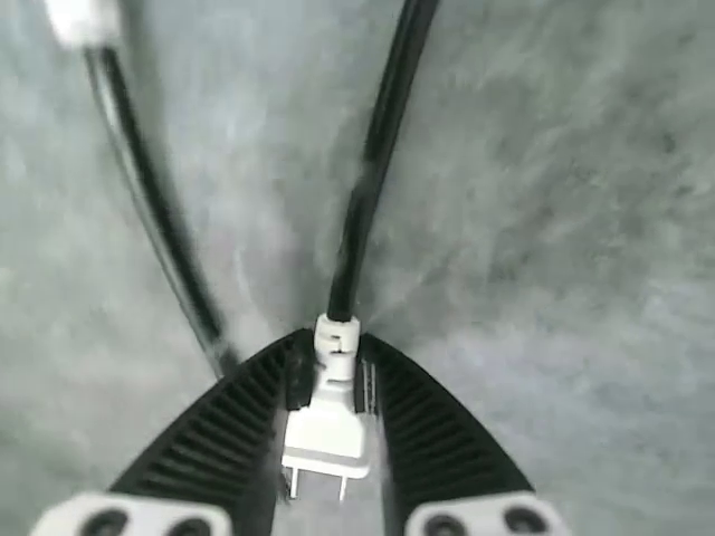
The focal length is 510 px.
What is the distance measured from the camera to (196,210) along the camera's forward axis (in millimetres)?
114

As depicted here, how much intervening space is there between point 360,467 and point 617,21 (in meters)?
0.11

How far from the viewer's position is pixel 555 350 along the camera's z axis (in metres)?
0.14

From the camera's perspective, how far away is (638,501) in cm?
17.0

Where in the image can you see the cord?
(374,190)

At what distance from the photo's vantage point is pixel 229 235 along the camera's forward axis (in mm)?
117

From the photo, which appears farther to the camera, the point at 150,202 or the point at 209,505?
the point at 150,202

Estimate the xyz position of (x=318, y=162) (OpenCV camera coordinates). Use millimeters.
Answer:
(-7, -21, 108)

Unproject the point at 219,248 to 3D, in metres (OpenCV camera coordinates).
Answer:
(-0.031, -0.003, 0.120)

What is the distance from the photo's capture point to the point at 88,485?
0.17m

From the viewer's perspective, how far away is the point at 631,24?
94 mm

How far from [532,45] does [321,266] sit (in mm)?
64

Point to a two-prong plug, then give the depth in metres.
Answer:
(326, 422), 0.124 metres

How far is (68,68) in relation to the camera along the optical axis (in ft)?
0.32

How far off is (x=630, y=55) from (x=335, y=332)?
0.08 m

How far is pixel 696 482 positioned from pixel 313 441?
130 millimetres

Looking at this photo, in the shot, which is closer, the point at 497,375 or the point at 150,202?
the point at 150,202

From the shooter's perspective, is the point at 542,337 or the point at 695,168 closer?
the point at 695,168

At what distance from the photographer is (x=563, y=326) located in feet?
0.43
